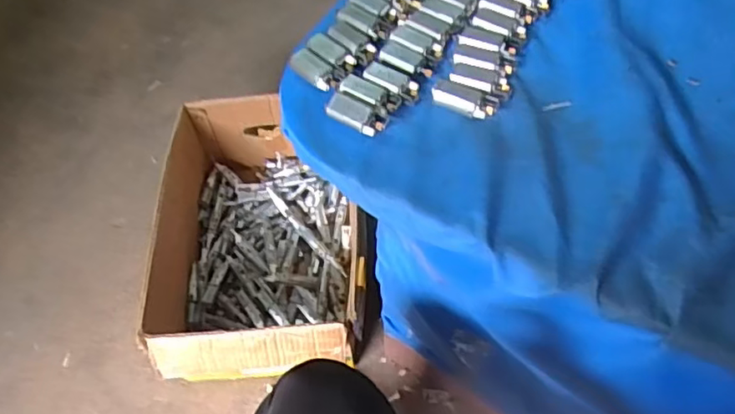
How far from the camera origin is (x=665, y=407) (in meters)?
0.420

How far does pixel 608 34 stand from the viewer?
1.540 ft

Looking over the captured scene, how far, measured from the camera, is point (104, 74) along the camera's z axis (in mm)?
1336

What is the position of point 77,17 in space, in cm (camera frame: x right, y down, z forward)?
(-69.6, -45.3, 144.1)

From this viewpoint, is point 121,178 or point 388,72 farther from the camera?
point 121,178

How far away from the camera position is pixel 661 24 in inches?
19.04

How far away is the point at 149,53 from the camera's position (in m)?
1.364

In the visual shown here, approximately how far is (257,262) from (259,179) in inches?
7.08

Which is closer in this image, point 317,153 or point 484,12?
point 317,153

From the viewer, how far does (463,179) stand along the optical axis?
0.416 metres

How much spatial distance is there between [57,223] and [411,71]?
924 mm

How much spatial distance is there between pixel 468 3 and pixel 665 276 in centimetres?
26.5

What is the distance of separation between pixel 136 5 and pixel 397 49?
47.68 inches

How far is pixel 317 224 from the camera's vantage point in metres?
1.089

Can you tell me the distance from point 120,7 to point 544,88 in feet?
4.293

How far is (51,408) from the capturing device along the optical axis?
973 millimetres

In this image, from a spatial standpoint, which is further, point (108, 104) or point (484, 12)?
point (108, 104)

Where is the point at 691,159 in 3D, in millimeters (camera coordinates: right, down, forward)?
(221, -32, 410)

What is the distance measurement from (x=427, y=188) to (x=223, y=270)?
70.4 centimetres

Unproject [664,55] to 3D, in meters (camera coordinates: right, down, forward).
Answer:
(0.231, -0.118, 0.468)

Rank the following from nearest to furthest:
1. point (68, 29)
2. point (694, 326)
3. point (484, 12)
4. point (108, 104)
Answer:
point (694, 326) → point (484, 12) → point (108, 104) → point (68, 29)

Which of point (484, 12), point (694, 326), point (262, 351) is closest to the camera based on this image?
point (694, 326)

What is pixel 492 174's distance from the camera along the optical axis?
41.5cm
